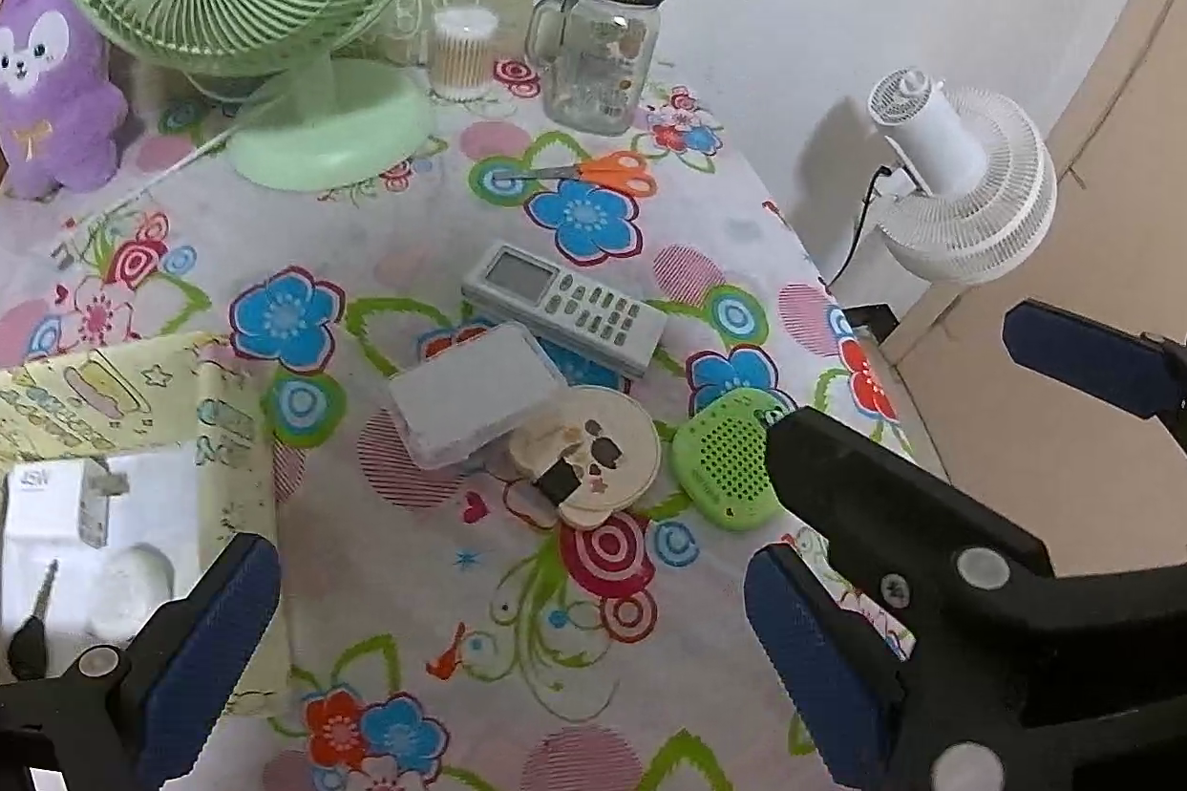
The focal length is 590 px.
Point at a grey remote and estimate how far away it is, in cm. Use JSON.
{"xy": [565, 306], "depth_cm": 34.3}
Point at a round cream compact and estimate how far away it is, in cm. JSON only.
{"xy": [594, 463], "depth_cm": 30.4}
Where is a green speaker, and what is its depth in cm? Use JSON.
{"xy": [732, 463], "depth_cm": 31.2}
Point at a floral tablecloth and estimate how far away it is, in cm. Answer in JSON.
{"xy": [503, 664], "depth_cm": 25.6}
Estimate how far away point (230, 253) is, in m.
0.37
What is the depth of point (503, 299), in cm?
34.4
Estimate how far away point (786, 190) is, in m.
0.80
